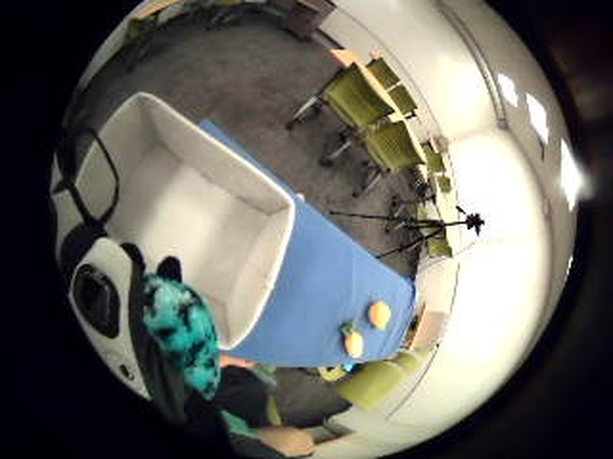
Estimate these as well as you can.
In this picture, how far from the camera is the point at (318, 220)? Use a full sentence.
The distance from the camera to the point at (318, 220) comes out to 0.41m.
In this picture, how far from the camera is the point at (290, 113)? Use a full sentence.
The distance from the camera to the point at (290, 113) comes out to 1.42m.
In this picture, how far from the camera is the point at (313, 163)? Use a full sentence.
The distance from the camera to the point at (313, 163) comes out to 1.46m.
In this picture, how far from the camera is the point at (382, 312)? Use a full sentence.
The distance from the camera to the point at (382, 312) comes out to 0.43m.
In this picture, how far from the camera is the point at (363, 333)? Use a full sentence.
The distance from the camera to the point at (363, 333) comes out to 0.44m.
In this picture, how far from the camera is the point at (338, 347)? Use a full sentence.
The distance from the camera to the point at (338, 347) comes out to 0.37m.
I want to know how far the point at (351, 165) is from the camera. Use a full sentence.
The estimated depth of the point at (351, 165) from the camera is 1.74m.
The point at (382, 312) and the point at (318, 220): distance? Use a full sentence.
The point at (382, 312) and the point at (318, 220) sit about 0.40m from each other.
